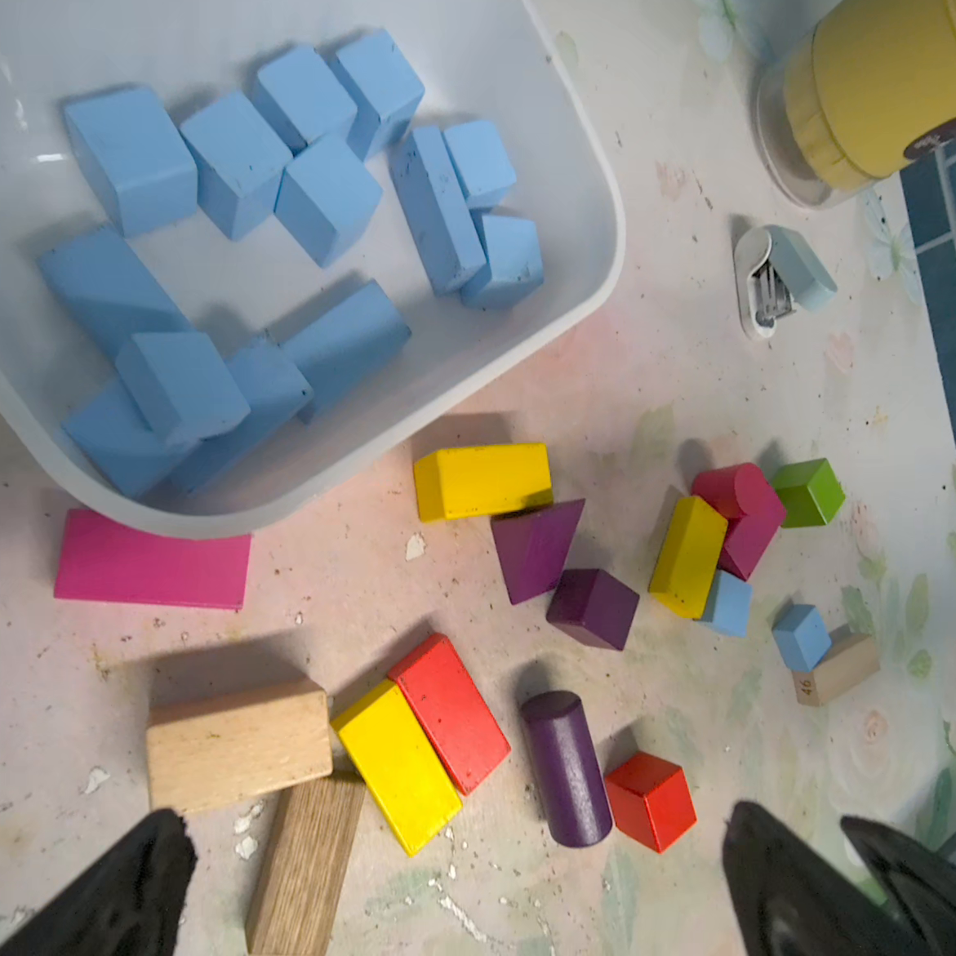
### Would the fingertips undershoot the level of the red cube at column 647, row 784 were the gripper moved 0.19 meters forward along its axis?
No.

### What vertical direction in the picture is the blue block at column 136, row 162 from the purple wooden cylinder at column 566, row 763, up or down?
Up.

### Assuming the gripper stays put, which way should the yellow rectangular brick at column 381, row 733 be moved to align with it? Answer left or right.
Right.

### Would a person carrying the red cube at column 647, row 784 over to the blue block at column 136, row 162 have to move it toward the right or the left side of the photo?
Left.

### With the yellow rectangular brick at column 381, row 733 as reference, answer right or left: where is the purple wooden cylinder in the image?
Right.

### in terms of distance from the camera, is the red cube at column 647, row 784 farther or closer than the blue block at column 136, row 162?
Farther.

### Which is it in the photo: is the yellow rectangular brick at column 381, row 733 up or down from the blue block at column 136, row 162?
Down.

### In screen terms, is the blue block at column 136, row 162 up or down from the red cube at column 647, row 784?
Up.

